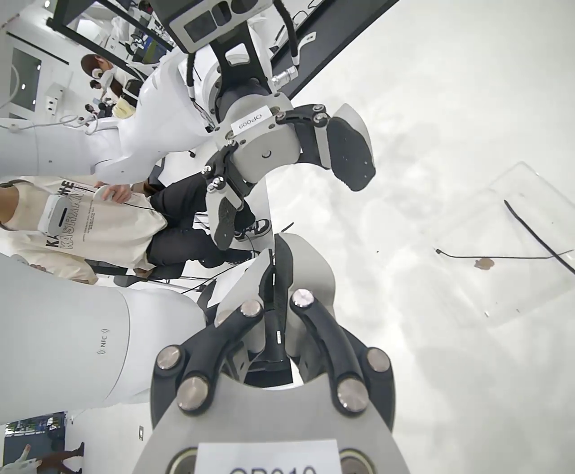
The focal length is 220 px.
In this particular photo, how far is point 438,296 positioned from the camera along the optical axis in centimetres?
20.0

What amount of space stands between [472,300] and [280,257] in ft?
0.64

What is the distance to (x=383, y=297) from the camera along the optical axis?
234mm

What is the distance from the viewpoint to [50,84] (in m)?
2.39

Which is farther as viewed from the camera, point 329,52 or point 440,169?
point 329,52

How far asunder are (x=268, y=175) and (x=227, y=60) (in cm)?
25.7

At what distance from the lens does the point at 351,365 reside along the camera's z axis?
2.46 inches

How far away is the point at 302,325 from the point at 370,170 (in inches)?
4.25

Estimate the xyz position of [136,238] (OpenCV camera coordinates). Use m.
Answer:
(-0.577, 0.017, 0.864)

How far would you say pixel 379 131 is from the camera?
28.5 centimetres

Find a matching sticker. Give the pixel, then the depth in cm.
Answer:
(249, 120), 17.6 cm

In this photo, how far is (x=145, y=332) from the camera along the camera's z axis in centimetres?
37.7

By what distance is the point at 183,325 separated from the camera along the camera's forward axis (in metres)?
0.44

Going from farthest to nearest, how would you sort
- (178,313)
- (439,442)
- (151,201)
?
(151,201) → (178,313) → (439,442)

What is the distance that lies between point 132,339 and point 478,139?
21.66 inches

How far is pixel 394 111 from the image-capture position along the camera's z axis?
10.82 inches

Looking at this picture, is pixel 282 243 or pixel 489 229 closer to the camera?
pixel 282 243

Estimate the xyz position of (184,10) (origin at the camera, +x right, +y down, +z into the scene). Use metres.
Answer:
(-0.047, -0.112, 0.099)
